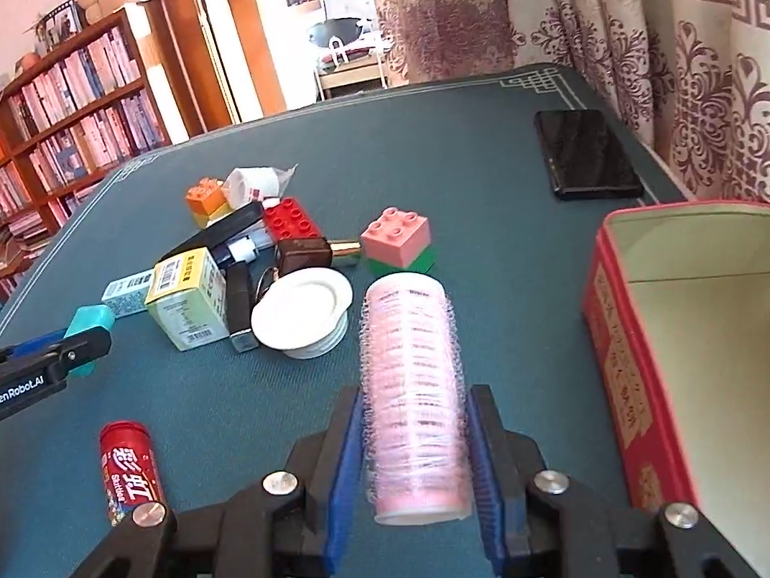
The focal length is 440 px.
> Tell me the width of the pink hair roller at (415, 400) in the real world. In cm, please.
2.8 centimeters
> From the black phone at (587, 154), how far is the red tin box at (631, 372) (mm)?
263 millimeters
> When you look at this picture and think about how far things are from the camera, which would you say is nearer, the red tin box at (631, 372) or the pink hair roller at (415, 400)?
The pink hair roller
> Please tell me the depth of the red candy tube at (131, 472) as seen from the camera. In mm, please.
191 millimeters
